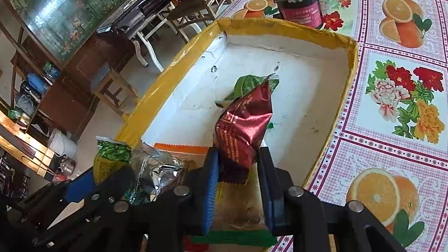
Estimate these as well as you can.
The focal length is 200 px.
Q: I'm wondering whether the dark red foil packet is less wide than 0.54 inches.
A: no
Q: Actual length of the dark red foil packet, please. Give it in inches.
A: 2.4
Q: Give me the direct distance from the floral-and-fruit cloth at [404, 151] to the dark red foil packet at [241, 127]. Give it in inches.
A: 5.4
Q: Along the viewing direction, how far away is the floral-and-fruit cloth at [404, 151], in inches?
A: 4.6
